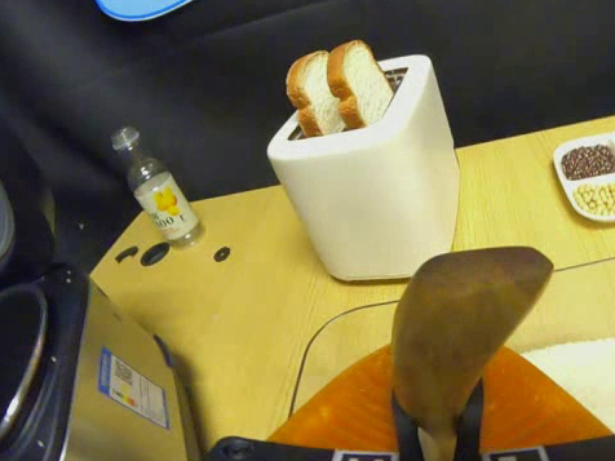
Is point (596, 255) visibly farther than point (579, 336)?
Yes

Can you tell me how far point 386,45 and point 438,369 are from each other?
21.36 inches

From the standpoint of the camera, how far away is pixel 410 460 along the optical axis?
78 millimetres

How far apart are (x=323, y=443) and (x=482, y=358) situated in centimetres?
4.4

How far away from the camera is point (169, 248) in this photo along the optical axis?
0.586 metres

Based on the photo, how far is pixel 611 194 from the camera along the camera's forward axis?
0.317 meters

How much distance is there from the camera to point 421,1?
1.525 ft

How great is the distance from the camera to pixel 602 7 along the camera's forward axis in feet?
1.335

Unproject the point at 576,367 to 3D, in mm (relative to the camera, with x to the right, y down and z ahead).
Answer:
(154, 105, 205)

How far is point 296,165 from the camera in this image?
0.996 feet

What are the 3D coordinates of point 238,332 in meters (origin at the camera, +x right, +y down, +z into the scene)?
(-0.072, 0.114, 0.396)

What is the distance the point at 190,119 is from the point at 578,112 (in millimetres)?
629

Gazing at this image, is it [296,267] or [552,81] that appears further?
[552,81]

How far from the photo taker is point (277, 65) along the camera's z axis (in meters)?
0.560

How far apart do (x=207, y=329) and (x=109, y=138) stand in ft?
1.532

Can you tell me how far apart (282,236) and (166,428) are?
30.8 cm

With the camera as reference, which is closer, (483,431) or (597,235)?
(483,431)

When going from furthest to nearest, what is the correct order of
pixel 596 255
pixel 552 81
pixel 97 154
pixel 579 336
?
pixel 97 154 > pixel 552 81 > pixel 596 255 > pixel 579 336

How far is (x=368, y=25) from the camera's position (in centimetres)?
50.0

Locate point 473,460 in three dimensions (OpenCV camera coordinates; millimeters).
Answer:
(30, 59, 72)

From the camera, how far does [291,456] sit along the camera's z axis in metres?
0.078

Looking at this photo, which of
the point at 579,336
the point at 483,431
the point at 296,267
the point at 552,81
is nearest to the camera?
the point at 483,431

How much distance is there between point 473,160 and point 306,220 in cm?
26.3
